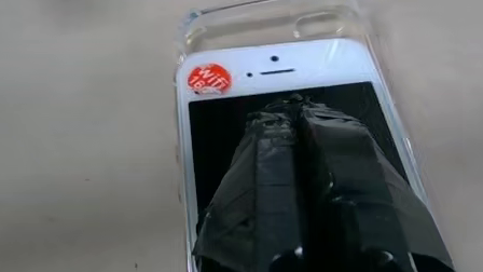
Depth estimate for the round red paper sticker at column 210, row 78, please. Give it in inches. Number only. 5
